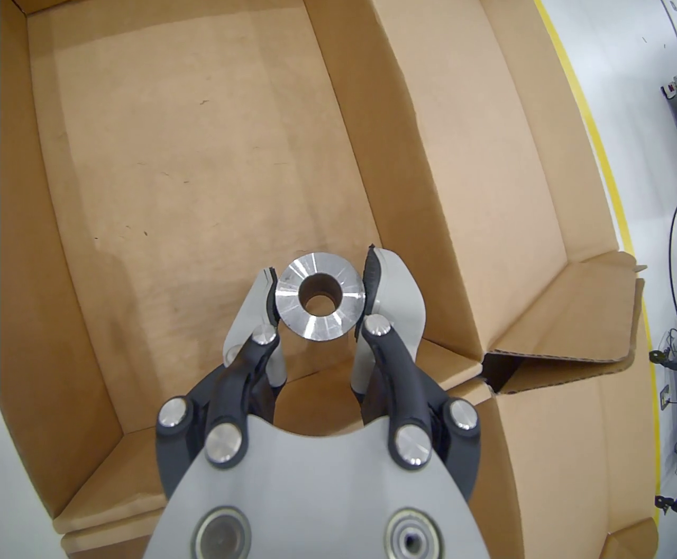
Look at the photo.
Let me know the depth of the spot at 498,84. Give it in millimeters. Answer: 206
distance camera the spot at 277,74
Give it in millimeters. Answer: 178
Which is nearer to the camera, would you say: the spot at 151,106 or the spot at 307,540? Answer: spot at 307,540
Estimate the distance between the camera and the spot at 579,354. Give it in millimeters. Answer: 110
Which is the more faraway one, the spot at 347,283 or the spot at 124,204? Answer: spot at 124,204
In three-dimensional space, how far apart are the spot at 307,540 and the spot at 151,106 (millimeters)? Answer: 230
